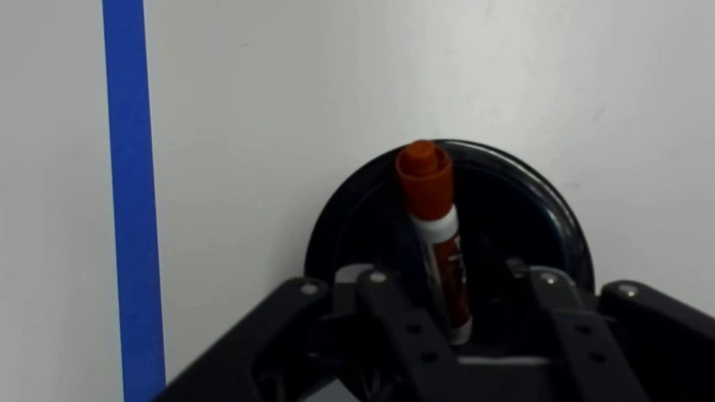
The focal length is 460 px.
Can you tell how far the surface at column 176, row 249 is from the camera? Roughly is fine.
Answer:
approx. 26cm
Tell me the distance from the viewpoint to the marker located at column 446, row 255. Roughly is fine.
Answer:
approx. 18cm
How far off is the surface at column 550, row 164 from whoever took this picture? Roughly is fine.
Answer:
approx. 26cm
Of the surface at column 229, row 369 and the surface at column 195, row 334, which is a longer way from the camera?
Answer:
the surface at column 195, row 334
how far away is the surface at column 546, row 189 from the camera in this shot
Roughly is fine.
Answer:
approx. 17cm
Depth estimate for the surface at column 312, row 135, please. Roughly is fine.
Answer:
approx. 26cm
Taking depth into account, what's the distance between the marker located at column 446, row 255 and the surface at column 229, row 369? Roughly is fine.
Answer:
approx. 10cm
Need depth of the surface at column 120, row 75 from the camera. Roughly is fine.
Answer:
approx. 27cm
